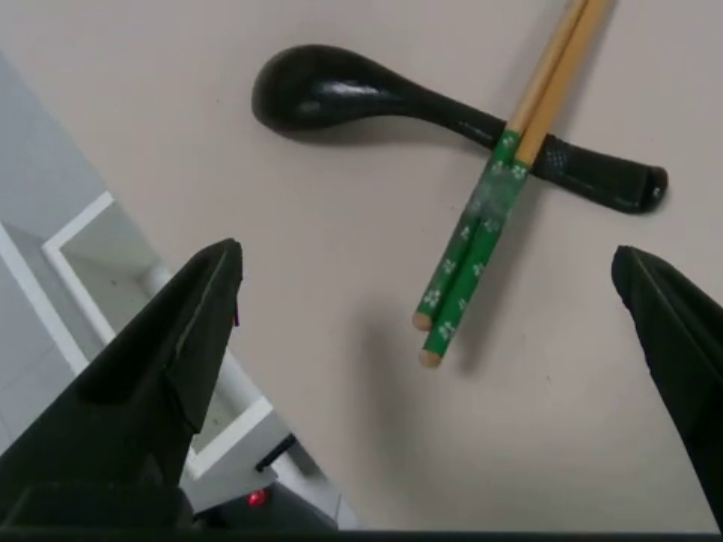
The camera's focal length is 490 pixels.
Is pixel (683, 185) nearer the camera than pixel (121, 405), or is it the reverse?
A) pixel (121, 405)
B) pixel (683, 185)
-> A)
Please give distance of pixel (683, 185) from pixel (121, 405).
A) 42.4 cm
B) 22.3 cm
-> B)
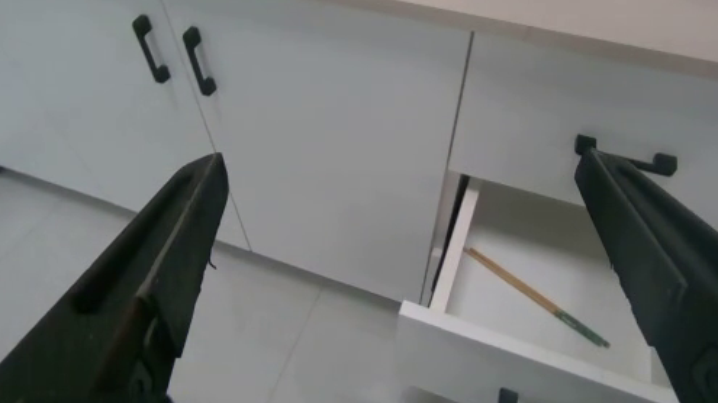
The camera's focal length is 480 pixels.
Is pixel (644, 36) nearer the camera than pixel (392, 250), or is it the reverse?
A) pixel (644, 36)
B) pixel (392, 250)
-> A)
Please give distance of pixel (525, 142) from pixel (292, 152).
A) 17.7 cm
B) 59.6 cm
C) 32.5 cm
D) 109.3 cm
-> C)
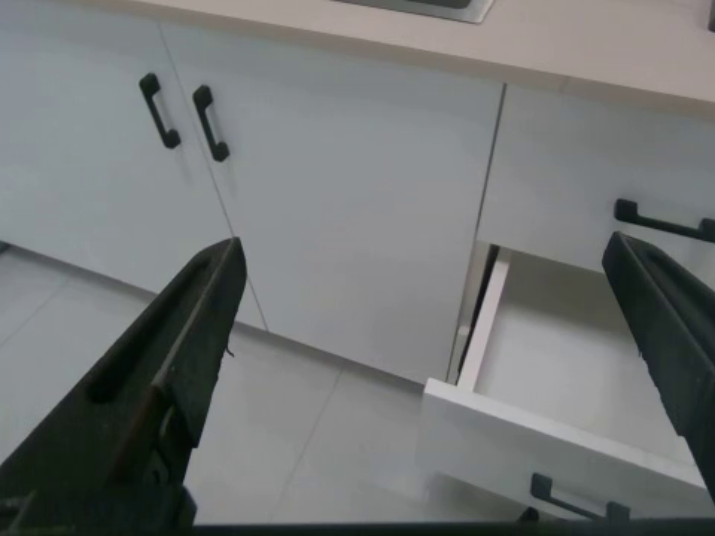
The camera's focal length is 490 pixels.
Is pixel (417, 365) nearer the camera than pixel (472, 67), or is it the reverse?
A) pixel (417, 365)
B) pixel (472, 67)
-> B)
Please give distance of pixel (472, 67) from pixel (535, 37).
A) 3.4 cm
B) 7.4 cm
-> B)
